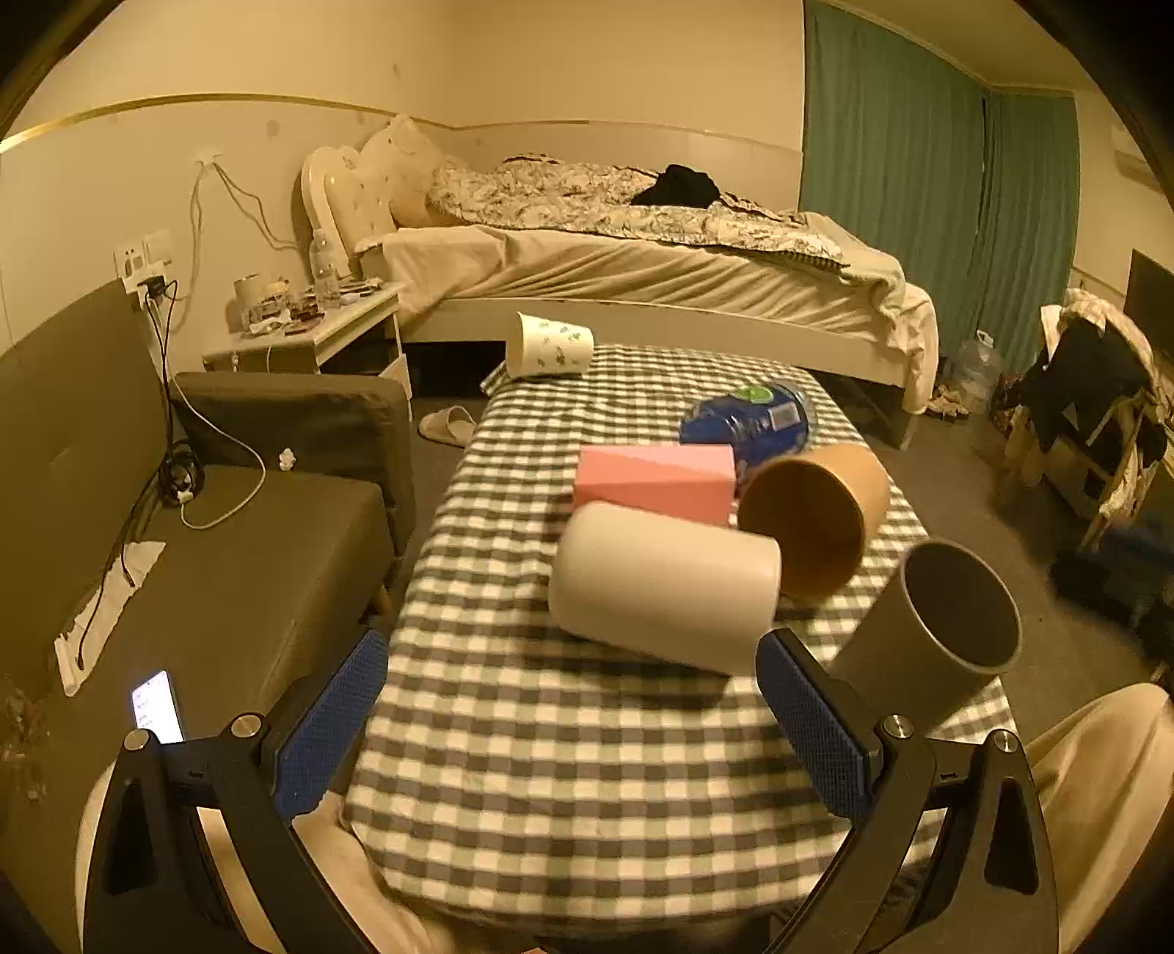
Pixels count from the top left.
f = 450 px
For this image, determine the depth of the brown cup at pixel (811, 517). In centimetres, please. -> Maybe 28.1 cm.
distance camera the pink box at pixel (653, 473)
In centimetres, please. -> The depth is 25.9 cm.
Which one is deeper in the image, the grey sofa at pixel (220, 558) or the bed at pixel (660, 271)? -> Probably the bed.
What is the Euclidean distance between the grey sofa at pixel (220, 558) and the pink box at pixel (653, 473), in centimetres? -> 62.2 cm or so.
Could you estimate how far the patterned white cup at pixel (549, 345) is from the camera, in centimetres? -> It's about 43.4 cm away.
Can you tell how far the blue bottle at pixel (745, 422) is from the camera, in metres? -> Roughly 0.297 m from the viewpoint.
